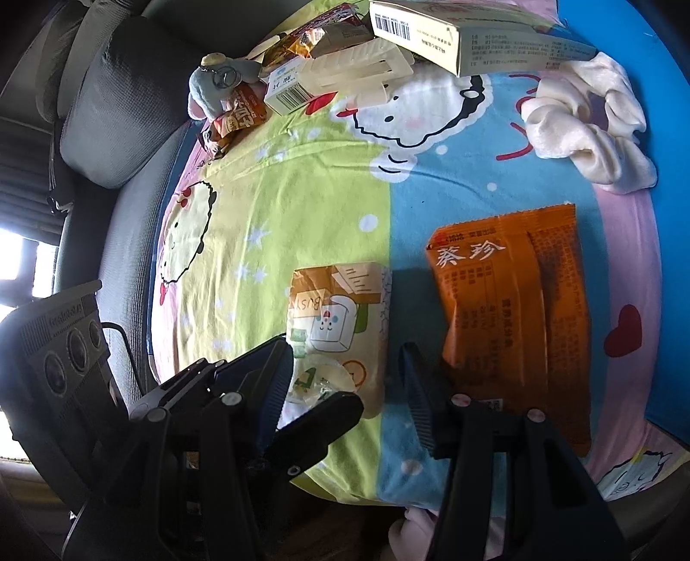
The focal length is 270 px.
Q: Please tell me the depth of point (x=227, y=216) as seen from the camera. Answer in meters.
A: approximately 0.232 m
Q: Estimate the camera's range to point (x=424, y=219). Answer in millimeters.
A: approximately 134 mm
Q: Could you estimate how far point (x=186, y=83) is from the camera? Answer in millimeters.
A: approximately 356 mm
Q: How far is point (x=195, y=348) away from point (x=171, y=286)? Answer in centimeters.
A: approximately 10.0 cm
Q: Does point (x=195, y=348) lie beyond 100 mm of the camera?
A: yes
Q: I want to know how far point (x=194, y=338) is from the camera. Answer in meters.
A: approximately 0.231 m
